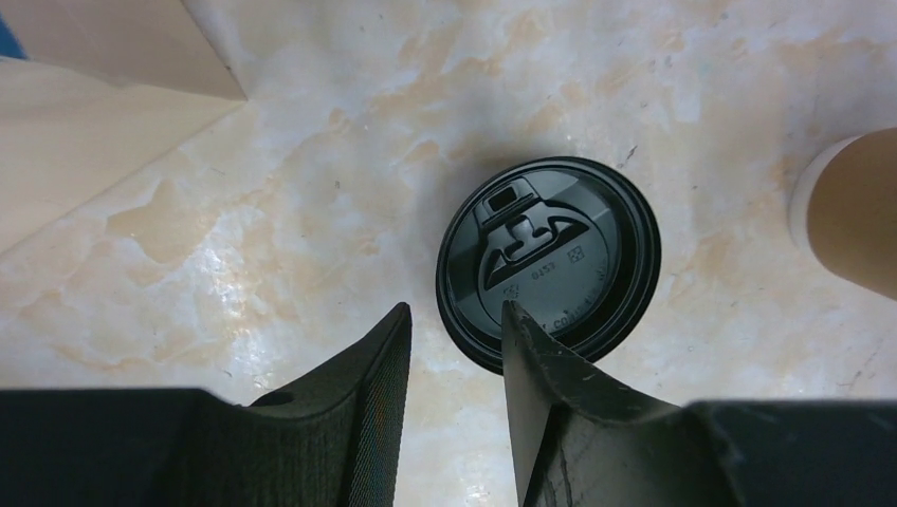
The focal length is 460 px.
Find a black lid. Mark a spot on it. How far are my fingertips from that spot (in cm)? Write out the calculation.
Where the fingertips would meet: pixel (456, 313), depth ≈ 14.9 cm
Black lid: pixel (549, 247), depth ≈ 18.6 cm
Forward = object depth − fingertip depth = 18.6 − 14.9 = 3.7 cm
Right of the fingertips ≈ 3.8 cm
Down from the fingertips ≈ -2.2 cm
Total distance = √(forward² + right² + down²) = √(3.7² + 3.8² + (-2.2)²) = 5.7 cm
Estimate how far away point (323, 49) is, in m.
0.170
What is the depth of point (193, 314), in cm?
18.7
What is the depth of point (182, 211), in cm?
17.7
